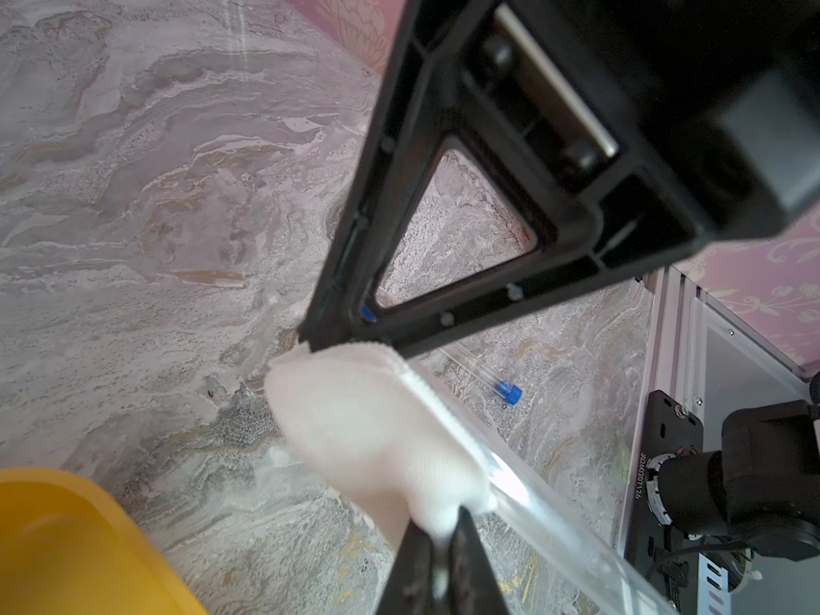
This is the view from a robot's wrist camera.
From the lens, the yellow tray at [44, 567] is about 18.7 cm away.
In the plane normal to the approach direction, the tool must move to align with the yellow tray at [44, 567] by 20.5 cm left and 10.5 cm down.
